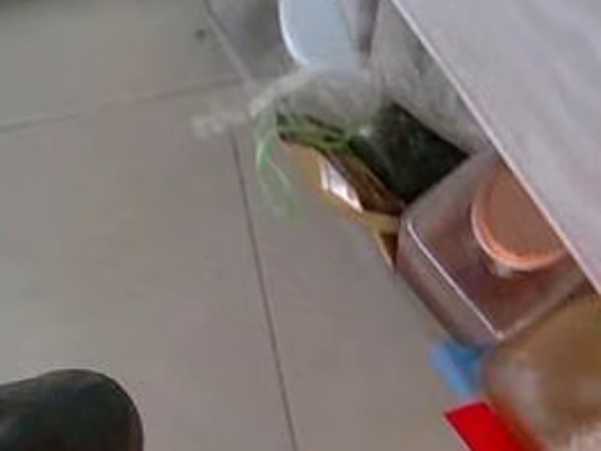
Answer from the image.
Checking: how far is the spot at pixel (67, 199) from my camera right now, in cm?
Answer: About 68 cm from the camera.
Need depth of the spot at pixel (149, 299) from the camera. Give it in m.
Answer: Around 0.67 m.
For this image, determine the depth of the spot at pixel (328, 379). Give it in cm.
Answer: Somewhere near 65 cm.
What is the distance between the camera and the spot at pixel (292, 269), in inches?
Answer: The depth is 26 in.
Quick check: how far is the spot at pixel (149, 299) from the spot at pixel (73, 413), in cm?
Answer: I'd say 58 cm.
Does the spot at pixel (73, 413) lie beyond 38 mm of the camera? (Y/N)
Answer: Y
